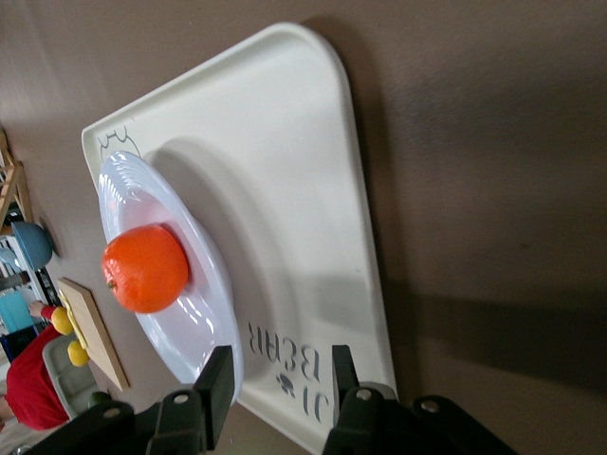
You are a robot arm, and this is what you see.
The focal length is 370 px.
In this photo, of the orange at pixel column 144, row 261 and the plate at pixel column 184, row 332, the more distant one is the plate.
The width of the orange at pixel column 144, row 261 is 6.4 centimeters.
